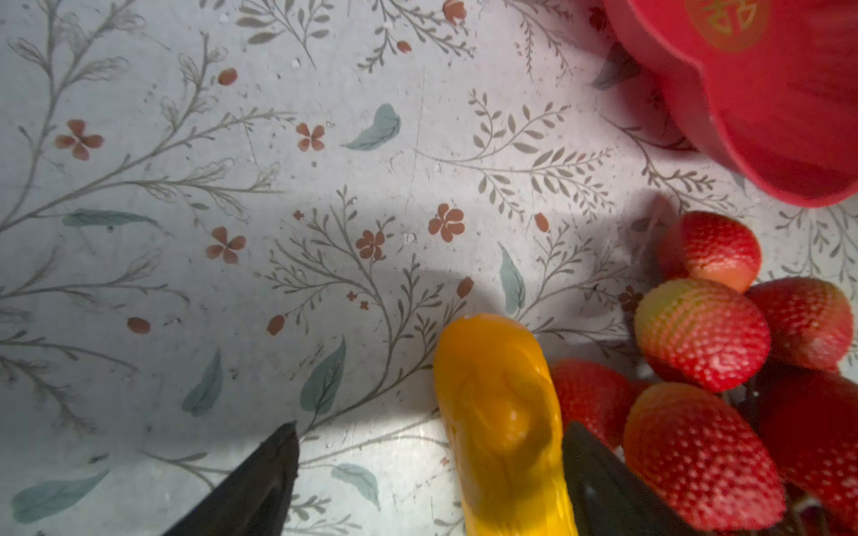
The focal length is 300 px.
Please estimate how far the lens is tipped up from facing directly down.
About 11°

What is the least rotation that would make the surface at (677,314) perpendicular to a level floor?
About 33°

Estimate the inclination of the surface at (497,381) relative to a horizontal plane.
About 27°

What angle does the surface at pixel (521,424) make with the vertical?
About 82°

